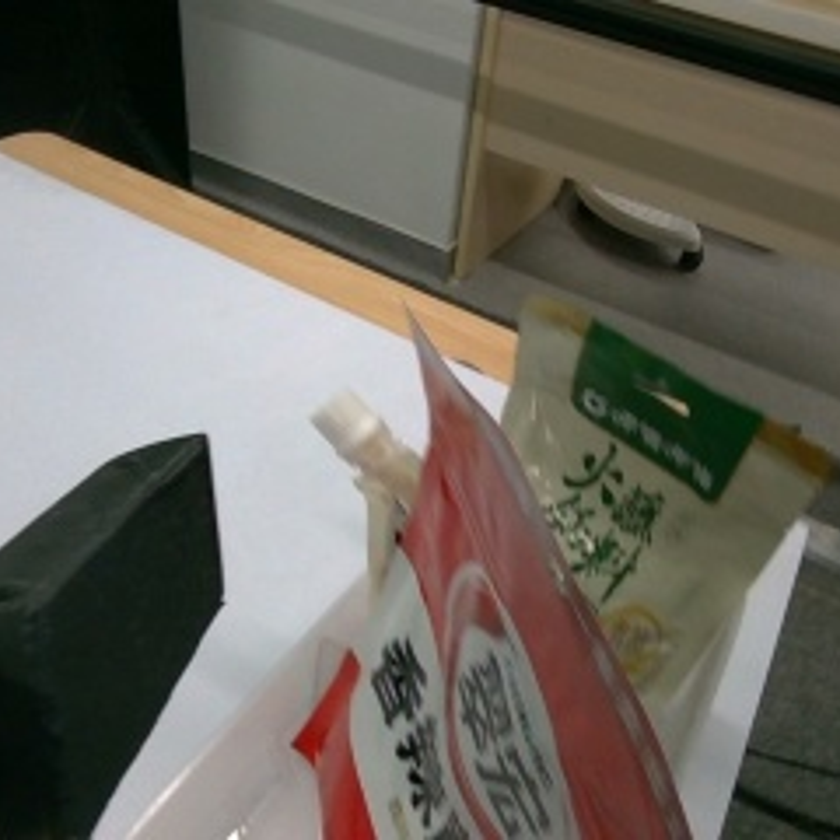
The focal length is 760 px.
### The packet near [673, 481] sits toward which compass direction, east or west, if this photo was taken with the camera level and looking north?
A: east
B: west
A

### To centre the packet near [673, 481] in a zoomed-in view, which direction should the image itself be dragged, right or left?
A: left
B: right
A

